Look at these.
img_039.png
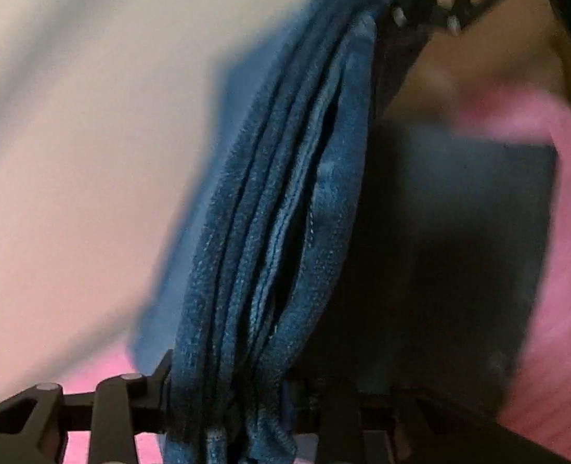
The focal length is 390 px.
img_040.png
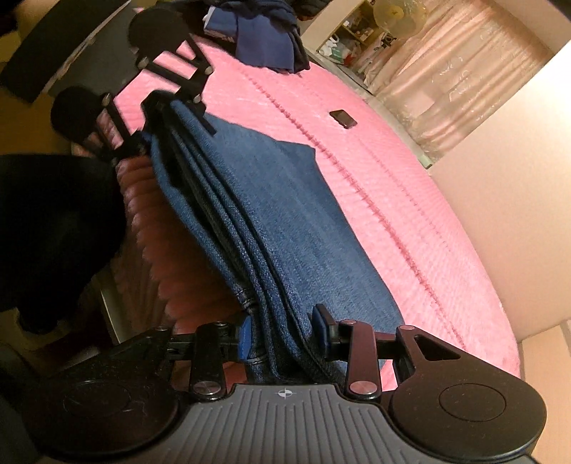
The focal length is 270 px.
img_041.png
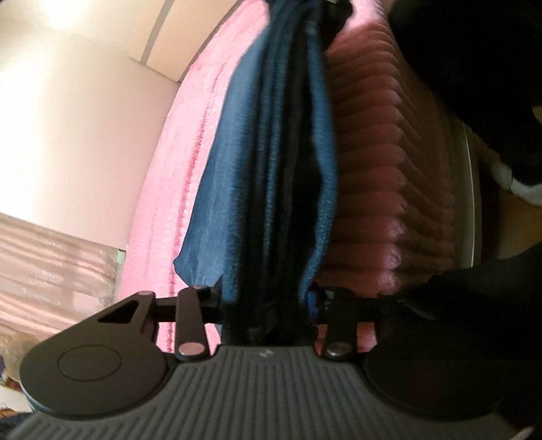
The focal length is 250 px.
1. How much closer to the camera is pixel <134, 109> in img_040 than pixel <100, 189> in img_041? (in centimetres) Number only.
101.5
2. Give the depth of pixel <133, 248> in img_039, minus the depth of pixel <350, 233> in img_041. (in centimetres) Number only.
26.4
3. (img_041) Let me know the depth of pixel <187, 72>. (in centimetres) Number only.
140.3
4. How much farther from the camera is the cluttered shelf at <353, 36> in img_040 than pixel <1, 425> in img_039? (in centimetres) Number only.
176.0
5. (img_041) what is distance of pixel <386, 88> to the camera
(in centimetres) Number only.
16.7
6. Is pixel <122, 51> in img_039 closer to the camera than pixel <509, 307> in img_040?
Yep.
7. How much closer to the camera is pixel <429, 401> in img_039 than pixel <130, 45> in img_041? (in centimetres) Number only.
109.3
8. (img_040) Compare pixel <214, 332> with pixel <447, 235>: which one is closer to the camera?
pixel <214, 332>
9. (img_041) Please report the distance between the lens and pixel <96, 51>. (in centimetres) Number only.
114.6
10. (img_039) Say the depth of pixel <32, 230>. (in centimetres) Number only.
38.6
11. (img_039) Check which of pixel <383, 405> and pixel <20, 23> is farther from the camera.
pixel <20, 23>
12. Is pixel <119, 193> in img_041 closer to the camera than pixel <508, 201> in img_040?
Nope.
